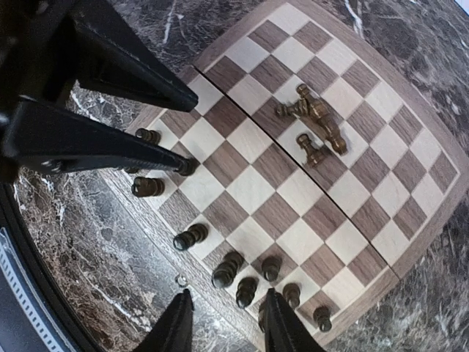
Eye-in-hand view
the small pawn @ x=248, y=285 approach depth from the jaw tips (centimetres):
7.3
left/right shift for the tiny dark brown chessman @ x=143, y=187 (centimetres; use signs: + is right):
-6.7
TCP lateral offset to the small pawn @ x=248, y=285 (centimetres; use signs: + is right):
1.6
forward gripper travel left to the tiny dark brown chessman @ x=143, y=187 (centimetres):
10.7
